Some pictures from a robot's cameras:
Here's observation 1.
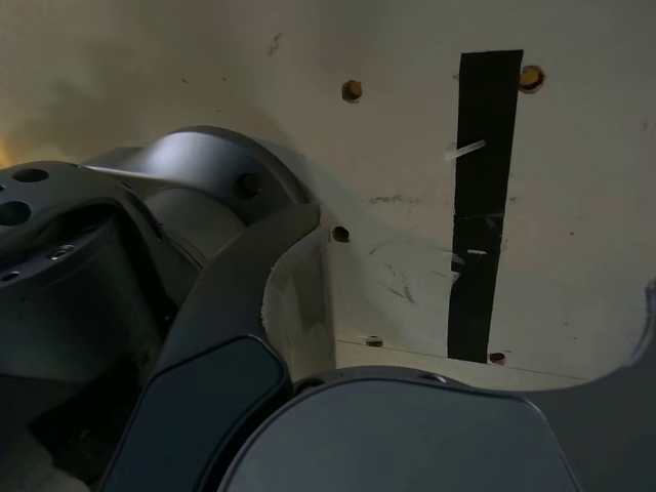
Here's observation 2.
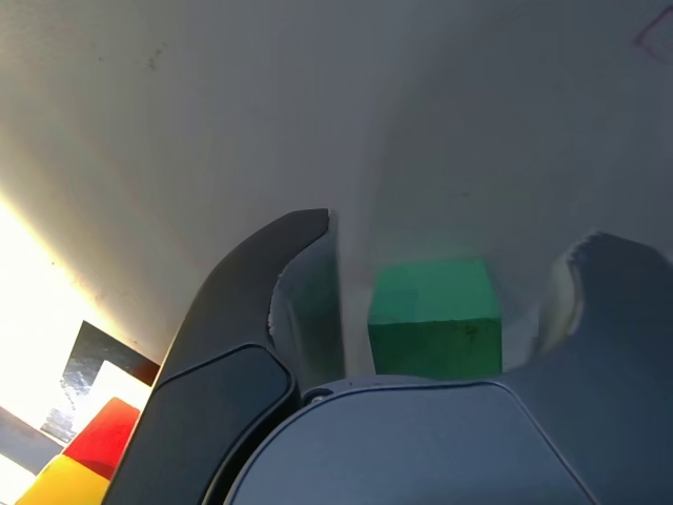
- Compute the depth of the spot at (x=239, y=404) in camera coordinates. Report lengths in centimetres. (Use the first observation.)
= 6.4
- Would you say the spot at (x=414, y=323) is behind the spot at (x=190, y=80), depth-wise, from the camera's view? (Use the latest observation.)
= no
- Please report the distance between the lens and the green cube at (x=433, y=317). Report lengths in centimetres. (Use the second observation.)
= 12.4
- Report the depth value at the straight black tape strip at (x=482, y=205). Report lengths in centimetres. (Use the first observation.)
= 16.9
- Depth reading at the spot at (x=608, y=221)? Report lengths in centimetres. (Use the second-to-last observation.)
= 15.6
